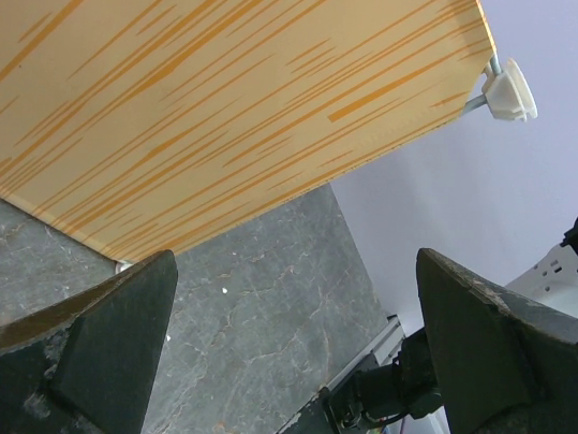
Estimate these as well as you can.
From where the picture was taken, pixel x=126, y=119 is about 23.4 centimeters away.
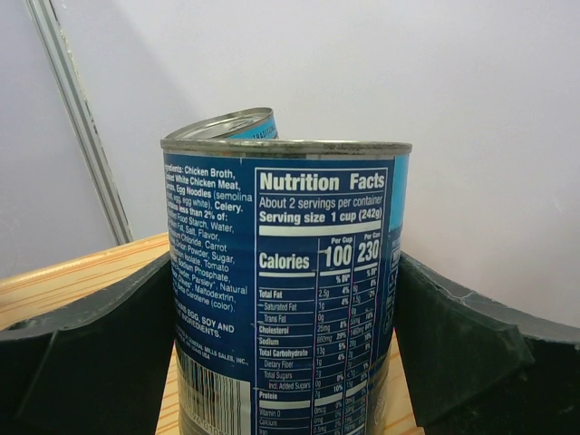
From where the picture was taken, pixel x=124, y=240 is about 84.3 centimeters away.
